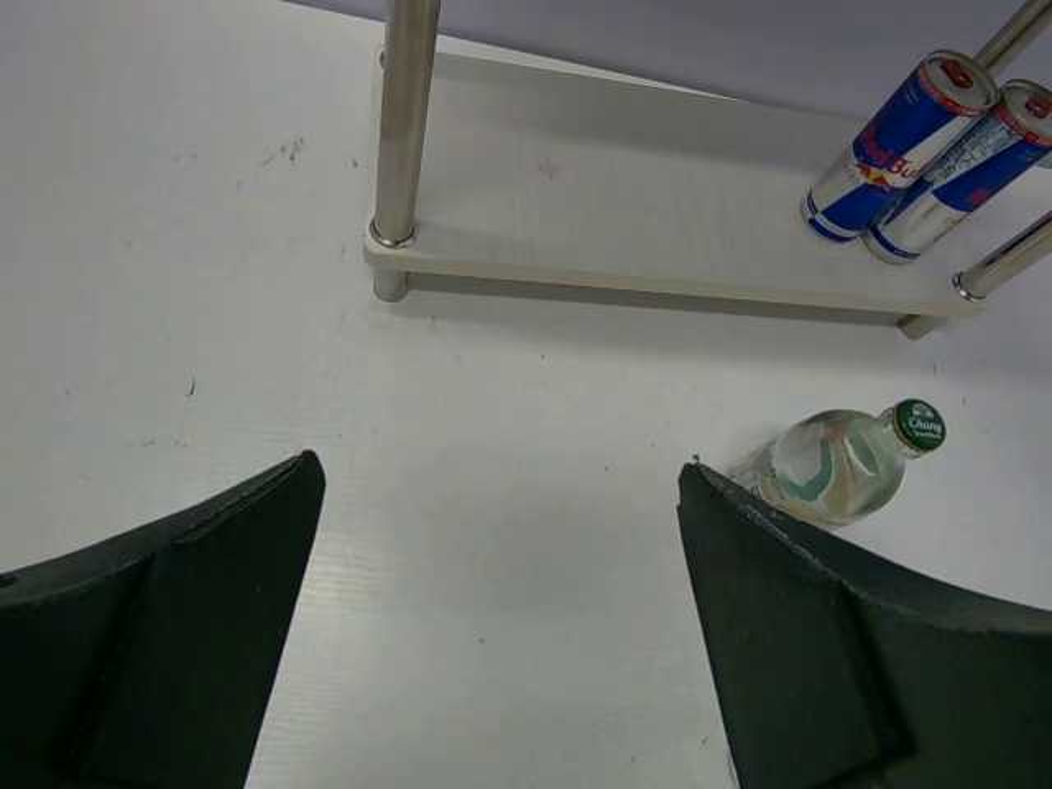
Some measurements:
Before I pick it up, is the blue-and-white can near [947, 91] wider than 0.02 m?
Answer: Yes
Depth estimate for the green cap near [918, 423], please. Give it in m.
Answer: 0.311 m
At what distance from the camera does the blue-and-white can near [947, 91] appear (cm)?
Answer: 39.5 cm
